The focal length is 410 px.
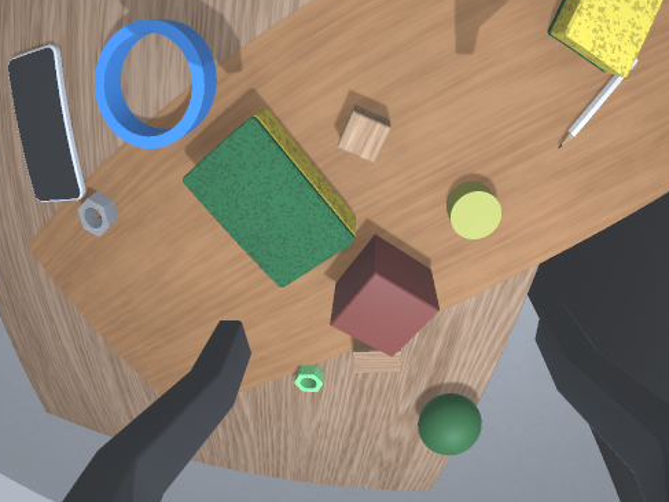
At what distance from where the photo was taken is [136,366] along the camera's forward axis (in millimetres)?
438

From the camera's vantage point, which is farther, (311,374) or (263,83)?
(311,374)

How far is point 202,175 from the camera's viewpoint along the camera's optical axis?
0.894 ft

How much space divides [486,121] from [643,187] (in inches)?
6.33

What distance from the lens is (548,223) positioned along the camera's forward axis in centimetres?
30.6

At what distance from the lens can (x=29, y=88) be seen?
0.902 ft

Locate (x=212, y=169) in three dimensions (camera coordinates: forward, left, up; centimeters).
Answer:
(27.0, 8.4, 5.4)

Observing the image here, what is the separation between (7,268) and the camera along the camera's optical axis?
392 mm

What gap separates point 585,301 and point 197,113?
0.804 meters

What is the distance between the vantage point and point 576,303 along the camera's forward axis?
0.777m

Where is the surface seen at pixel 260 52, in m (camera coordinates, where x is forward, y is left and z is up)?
(0.262, 0.054, 0.137)

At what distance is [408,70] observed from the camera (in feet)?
0.852

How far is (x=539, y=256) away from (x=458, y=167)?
11.2cm

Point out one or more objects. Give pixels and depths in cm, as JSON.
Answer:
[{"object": "cube", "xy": [383, 297], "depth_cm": 28.4}, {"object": "block", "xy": [364, 134], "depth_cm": 25.9}, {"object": "sponge", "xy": [272, 200], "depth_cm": 27.7}, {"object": "cylinder", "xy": [473, 209], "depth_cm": 28.4}, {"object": "pencil", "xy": [592, 107], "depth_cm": 24.8}]

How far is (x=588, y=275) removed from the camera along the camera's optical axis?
741 mm

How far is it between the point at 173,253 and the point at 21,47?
0.245 meters
